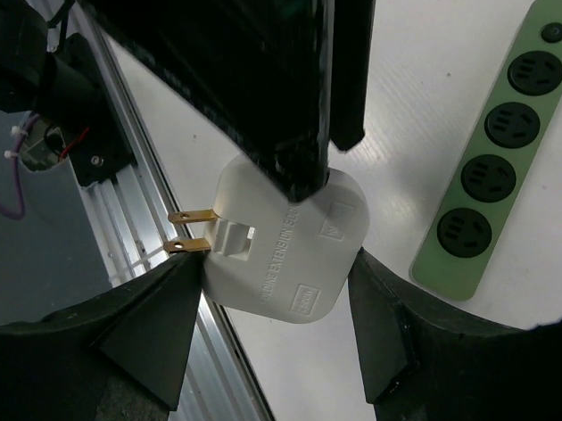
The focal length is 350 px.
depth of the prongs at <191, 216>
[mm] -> 128mm
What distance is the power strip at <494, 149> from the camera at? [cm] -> 25.9cm
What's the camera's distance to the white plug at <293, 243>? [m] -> 0.128m
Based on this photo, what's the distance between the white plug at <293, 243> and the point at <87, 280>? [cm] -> 32.9cm
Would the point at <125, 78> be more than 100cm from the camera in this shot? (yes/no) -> No
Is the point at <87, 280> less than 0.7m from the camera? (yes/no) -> Yes
